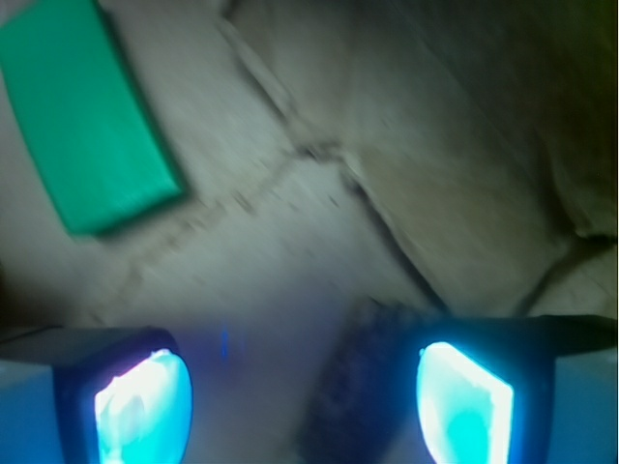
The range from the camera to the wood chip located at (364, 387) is 10 cm.
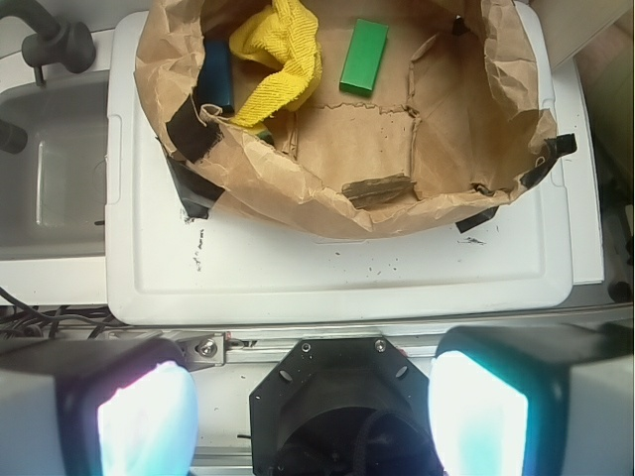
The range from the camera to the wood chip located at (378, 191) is 29 cm.
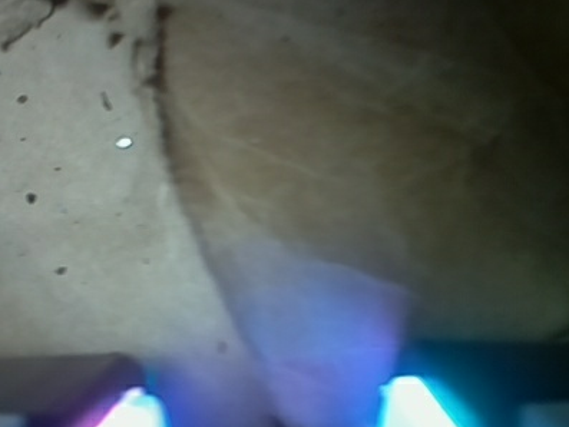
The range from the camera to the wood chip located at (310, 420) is 7 cm.
